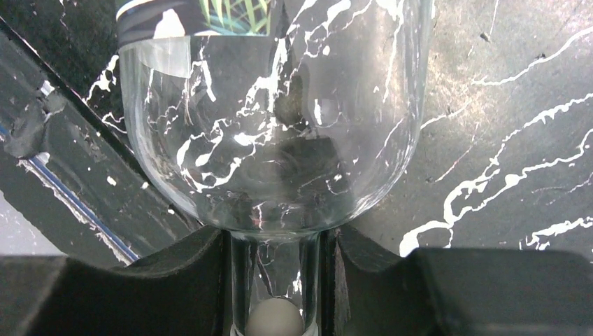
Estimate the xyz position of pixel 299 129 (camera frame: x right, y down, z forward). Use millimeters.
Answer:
(1, -10, 71)

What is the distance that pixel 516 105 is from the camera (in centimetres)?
15.4

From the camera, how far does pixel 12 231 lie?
265mm

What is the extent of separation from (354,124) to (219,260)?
0.180 feet

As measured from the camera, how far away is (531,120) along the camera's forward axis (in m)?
0.155

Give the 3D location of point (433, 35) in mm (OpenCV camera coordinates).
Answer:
(69, -68, 151)

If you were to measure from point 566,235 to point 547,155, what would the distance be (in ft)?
0.168

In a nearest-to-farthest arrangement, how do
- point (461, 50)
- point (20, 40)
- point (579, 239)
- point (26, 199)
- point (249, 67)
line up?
point (249, 67)
point (461, 50)
point (579, 239)
point (20, 40)
point (26, 199)

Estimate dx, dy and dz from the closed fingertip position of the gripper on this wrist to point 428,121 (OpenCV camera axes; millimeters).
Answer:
(80, -45, 16)

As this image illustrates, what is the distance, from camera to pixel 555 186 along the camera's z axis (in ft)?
0.536

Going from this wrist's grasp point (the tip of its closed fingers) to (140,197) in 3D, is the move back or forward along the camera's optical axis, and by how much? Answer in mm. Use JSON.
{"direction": "forward", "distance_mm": 77}

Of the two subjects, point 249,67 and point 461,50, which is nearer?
point 249,67

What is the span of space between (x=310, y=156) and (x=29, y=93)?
0.808 feet

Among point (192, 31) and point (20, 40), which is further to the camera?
point (20, 40)

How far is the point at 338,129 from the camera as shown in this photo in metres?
0.072

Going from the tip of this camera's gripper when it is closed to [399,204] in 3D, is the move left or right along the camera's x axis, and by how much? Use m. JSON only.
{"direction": "right", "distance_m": 0.071}

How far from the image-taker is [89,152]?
22.2cm

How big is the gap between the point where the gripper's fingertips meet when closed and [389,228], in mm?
81

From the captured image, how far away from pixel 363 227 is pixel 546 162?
10.6 cm

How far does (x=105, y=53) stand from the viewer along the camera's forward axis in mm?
190

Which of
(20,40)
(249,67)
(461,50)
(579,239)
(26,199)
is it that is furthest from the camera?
(26,199)

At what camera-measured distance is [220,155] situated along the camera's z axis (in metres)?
0.075

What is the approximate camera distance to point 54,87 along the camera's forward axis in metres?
0.209

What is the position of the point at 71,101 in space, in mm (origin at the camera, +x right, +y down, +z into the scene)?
(-157, -49, 209)

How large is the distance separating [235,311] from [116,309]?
0.231 feet

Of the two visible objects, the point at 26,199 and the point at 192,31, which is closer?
the point at 192,31

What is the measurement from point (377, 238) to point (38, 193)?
266 mm
